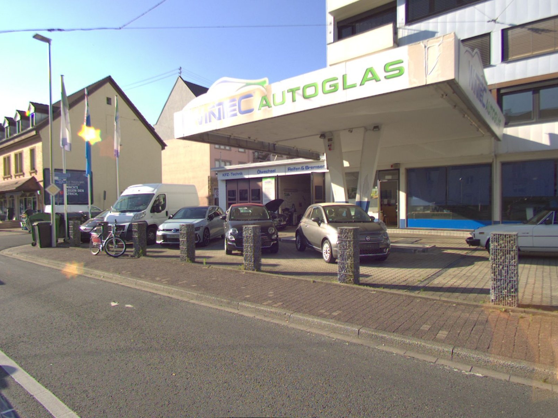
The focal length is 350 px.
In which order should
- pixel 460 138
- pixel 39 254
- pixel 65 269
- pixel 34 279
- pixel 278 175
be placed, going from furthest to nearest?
pixel 278 175 → pixel 460 138 → pixel 39 254 → pixel 65 269 → pixel 34 279

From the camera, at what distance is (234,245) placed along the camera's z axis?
9910 mm

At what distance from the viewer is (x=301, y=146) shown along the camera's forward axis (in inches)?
617

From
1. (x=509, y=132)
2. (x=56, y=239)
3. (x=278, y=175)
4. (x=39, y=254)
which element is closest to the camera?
(x=39, y=254)

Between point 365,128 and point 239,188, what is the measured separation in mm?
13540

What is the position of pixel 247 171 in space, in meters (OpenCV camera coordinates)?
(-2.13, -2.42, 23.27)

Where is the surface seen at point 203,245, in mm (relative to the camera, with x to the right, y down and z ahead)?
(-2700, 1259, 12250)

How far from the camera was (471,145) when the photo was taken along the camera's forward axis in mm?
14690

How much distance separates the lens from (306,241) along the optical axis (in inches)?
406

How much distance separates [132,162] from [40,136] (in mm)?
8042

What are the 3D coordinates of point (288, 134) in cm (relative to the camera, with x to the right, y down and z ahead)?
(35, -265, 1271)

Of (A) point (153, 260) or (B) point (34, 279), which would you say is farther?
(A) point (153, 260)

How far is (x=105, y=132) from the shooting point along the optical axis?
30349 mm

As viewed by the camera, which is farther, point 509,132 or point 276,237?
point 509,132

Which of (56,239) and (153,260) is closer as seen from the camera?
(153,260)

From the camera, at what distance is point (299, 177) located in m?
25.0

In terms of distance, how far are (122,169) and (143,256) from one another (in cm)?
2423

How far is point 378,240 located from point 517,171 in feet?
31.1

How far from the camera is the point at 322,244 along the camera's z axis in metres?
9.16

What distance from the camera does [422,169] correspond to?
16519 mm

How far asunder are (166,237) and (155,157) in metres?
25.2

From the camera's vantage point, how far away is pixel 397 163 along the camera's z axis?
16.9 meters

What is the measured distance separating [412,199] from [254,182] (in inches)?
408
